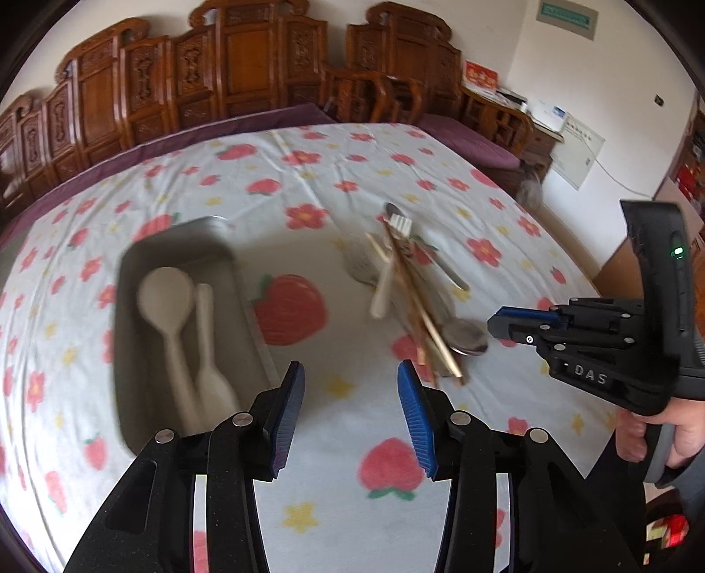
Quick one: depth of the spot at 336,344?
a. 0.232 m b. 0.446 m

a

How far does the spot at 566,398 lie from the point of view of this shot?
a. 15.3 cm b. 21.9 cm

b

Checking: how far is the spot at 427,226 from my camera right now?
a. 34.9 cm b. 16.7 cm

a

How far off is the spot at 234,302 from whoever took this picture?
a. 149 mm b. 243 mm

b

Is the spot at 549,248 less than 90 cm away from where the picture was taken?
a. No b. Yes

b

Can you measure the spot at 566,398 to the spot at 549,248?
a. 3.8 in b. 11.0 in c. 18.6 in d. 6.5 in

b

